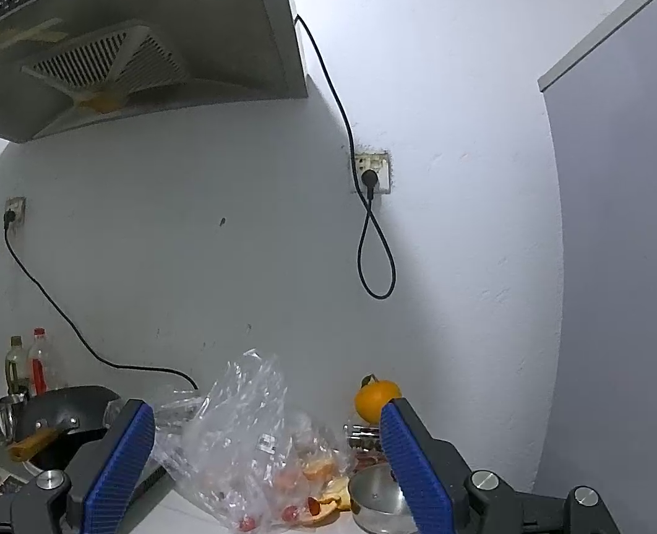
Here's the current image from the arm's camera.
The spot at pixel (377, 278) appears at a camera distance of 32.7 inches.
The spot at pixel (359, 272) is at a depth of 32.7 inches.
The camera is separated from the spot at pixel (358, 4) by 33.2 inches.
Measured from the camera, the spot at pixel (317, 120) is 33.1 inches away.
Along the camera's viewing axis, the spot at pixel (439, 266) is 32.6 inches out.
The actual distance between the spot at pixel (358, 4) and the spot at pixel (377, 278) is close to 28.5 inches.
